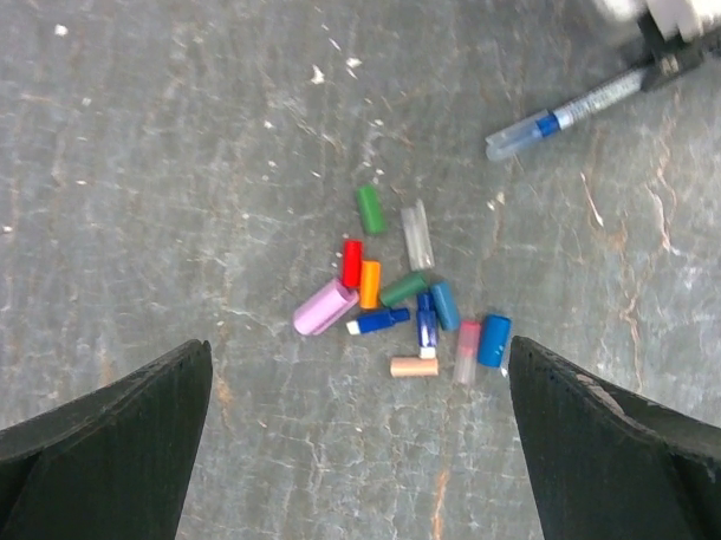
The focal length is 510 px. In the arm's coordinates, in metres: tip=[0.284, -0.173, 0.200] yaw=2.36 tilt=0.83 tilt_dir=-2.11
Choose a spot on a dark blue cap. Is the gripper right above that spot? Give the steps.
Dark blue cap: pixel (424, 300)
Spot straight below the gripper: (433, 290)
Offset right in the picture ≈ -0.006 m
Offset up in the picture ≈ -0.007 m
Picture right, in the arm's axes = (cos(yaw), sin(yaw)) = (cos(2.36), sin(2.36)) = (-0.710, 0.704)
Picture up, in the arm's axes = (-sin(yaw), cos(yaw)) = (-0.704, -0.710)
Move = offset right · picture right + offset up · picture up = -0.006 · (-0.710, 0.704) + (-0.007) · (-0.704, -0.710) = (0.009, 0.001) m
Target = tip + move = (0.284, -0.173) + (0.009, 0.001) = (0.293, -0.172) m
Length of the move = √(0.009² + 0.001²) = 0.009 m
Lined up (within 0.02 m)? 0.009 < 0.02, so yes
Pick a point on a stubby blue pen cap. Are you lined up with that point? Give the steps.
Stubby blue pen cap: pixel (494, 337)
Spot straight below the gripper: (433, 290)
Offset right in the picture ≈ 0.038 m
Offset up in the picture ≈ -0.028 m
Picture right, in the arm's axes = (cos(yaw), sin(yaw)) = (cos(2.36), sin(2.36)) = (-0.710, 0.704)
Picture up, in the arm's axes = (-sin(yaw), cos(yaw)) = (-0.704, -0.710)
Move = offset right · picture right + offset up · picture up = 0.038 · (-0.710, 0.704) + (-0.028) · (-0.704, -0.710) = (-0.007, 0.047) m
Target = tip + move = (0.284, -0.173) + (-0.007, 0.047) = (0.277, -0.126) m
Length of the move = √((-0.007)² + 0.047²) = 0.048 m
Lined up (within 0.02 m)? 0.048 ≥ 0.02, so no
